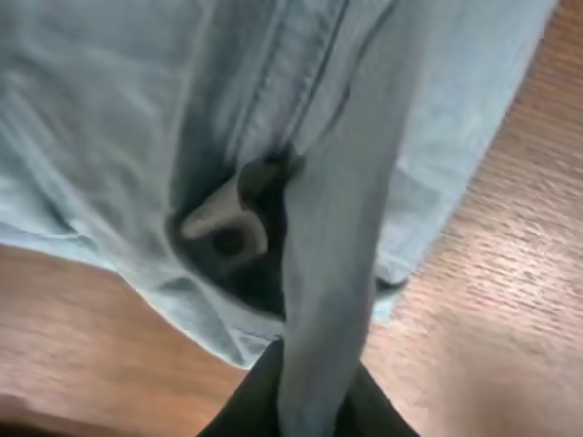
spatial distance pixel column 237, row 146 to pixel column 542, row 333 (inches) = 5.5
deeper object, pixel column 262, row 95 vs pixel column 179, row 385 = pixel column 179, row 385
distance pixel column 23, row 160 to pixel column 262, row 95 (inches) = 3.4
